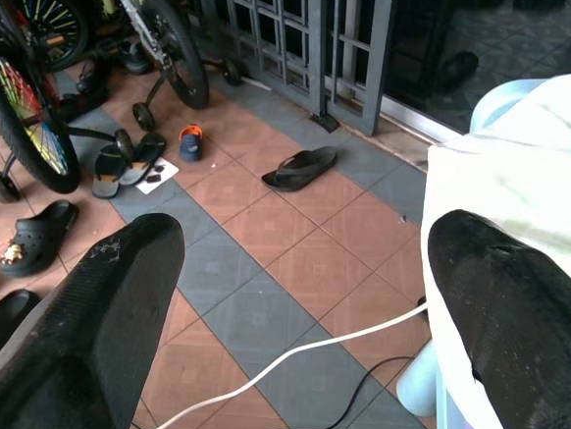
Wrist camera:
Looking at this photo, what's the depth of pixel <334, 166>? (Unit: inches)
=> Pixel <334, 166> sits about 47.0 inches away.
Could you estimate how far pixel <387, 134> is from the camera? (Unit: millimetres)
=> Looks like 1234 millimetres.
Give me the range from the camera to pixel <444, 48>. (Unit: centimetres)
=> Around 105.4 centimetres.
